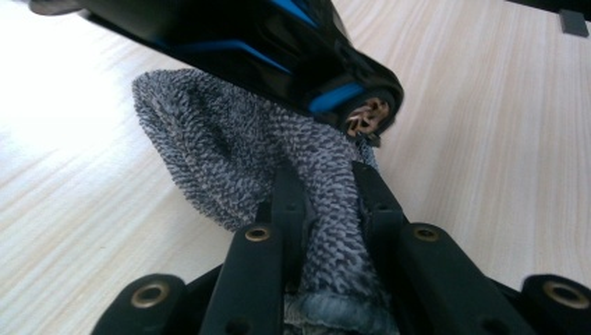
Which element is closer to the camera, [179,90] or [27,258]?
[179,90]

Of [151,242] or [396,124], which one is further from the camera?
[396,124]

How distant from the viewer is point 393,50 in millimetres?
259

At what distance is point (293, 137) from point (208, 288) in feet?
0.164

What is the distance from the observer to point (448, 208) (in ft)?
0.562

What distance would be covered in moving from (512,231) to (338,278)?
0.482 ft

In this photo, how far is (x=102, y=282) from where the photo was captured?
0.138 metres

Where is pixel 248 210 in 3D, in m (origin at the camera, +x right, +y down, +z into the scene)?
(-0.015, 0.014, 0.098)

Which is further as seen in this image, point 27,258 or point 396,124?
point 396,124

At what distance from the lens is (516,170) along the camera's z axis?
19.0 centimetres

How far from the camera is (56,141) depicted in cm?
18.3

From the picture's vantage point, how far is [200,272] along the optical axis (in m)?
0.143

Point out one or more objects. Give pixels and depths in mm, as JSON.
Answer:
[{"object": "cloth", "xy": [209, 140], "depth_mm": 100}]

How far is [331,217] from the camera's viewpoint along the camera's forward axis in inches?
3.03

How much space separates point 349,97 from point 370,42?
19.9 cm

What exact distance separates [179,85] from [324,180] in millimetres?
60

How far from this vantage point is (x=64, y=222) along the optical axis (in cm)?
15.3

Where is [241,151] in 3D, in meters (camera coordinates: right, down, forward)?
(-0.018, -0.006, 0.102)
